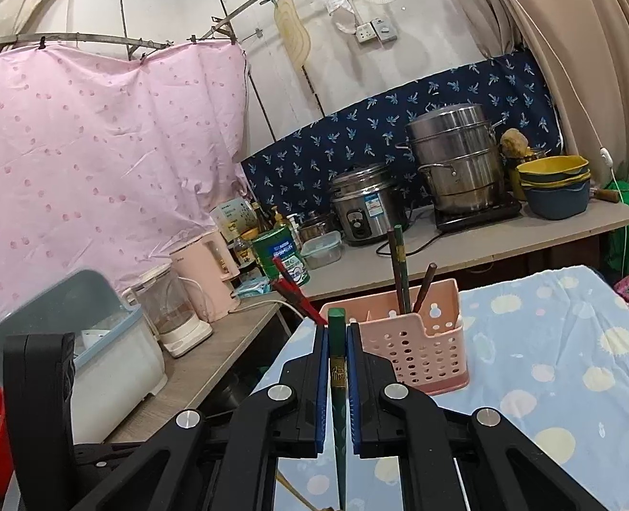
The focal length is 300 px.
Query: Which is nearest the camera out of point x=280, y=128 and point x=292, y=496?
Result: Point x=292, y=496
Query: Find the difference in distance from the camera, point x=223, y=28 versus point x=401, y=397. In mm, please.
Result: 1111 mm
Query: quick check: point x=338, y=68 or point x=513, y=104 closer to cam?
Result: Point x=513, y=104
Query: Quick one: depth of point x=197, y=215, in mm?
Result: 1168 mm
